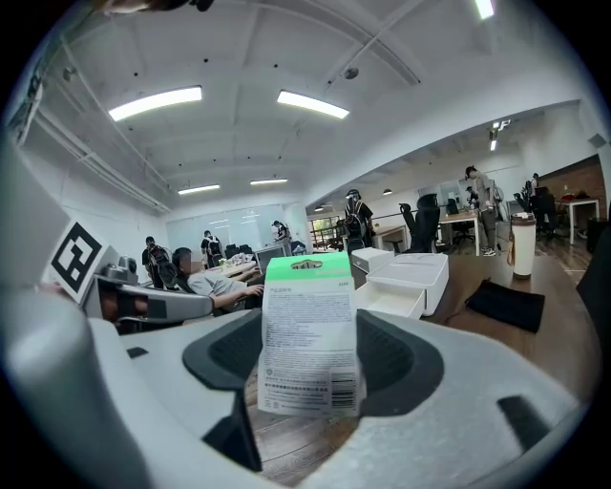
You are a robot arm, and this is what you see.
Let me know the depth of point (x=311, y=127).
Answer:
318 cm.
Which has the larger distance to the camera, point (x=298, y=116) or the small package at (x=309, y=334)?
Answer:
Point (x=298, y=116).
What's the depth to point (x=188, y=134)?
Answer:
233 cm.
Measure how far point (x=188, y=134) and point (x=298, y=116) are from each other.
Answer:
263 cm.
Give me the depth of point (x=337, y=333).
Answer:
8 cm.
